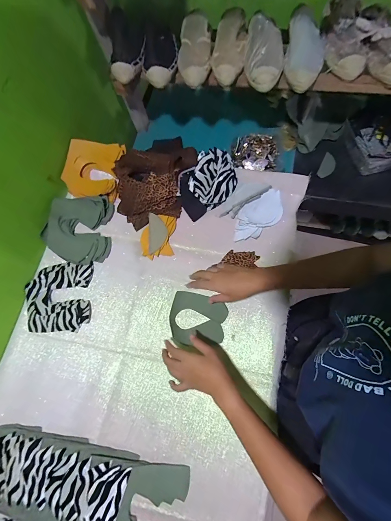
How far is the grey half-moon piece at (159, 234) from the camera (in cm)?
59.6
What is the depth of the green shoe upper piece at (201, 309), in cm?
54.0
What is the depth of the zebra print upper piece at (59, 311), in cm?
57.6
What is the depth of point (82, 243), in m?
0.582
